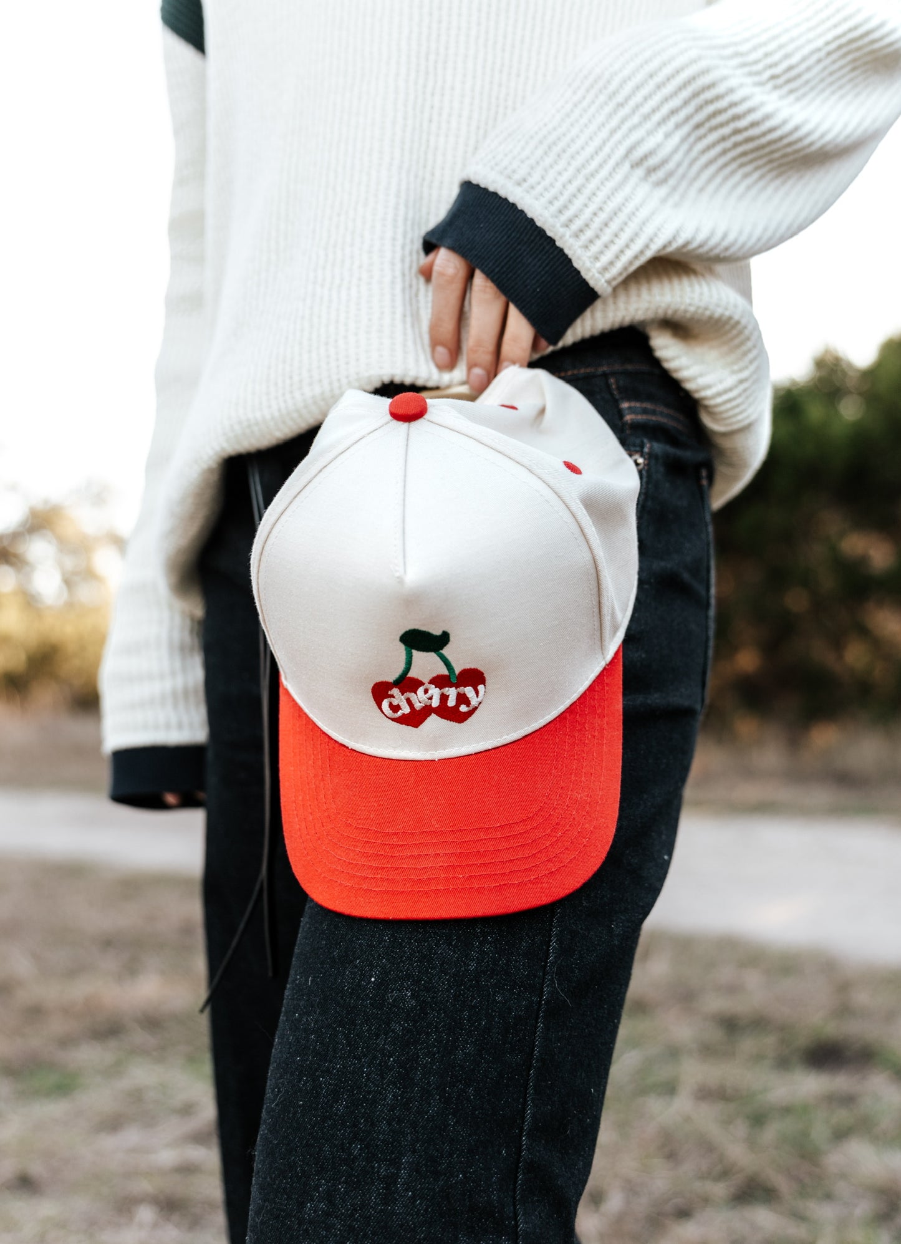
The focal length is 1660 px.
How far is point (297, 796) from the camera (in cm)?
90.2
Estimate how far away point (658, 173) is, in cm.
94.1
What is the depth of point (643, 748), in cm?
90.8
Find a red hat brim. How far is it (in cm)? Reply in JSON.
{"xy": [453, 815], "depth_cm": 85.7}
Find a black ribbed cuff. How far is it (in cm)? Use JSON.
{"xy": [515, 259], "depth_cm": 92.8}
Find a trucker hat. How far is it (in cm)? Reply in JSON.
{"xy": [449, 647], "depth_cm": 83.8}
